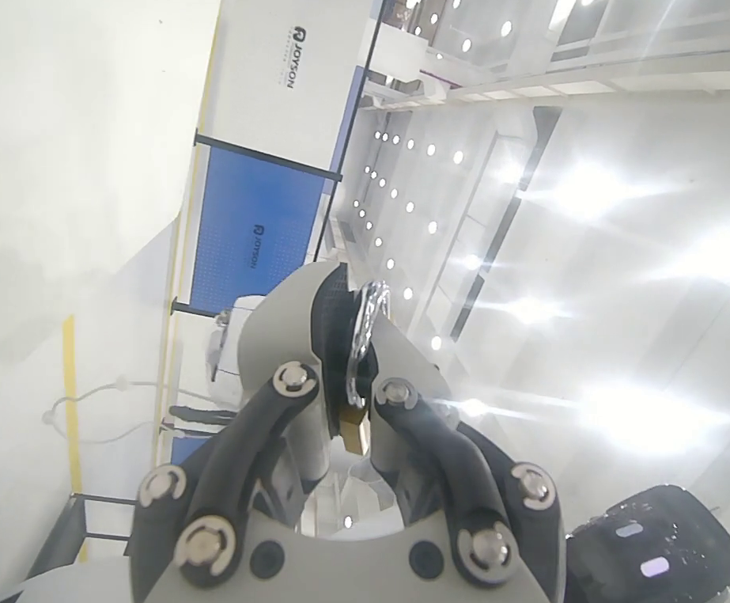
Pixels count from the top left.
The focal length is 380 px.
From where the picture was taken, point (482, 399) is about 6.879 m away.
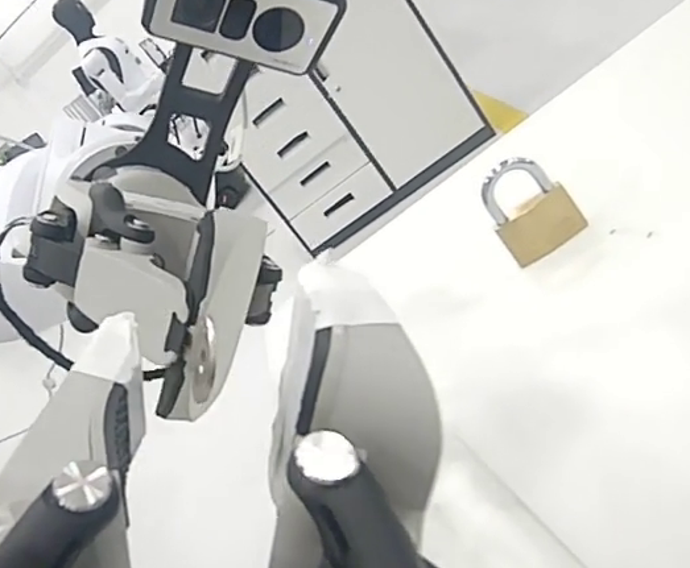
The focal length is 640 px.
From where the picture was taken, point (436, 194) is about 0.575 m away.
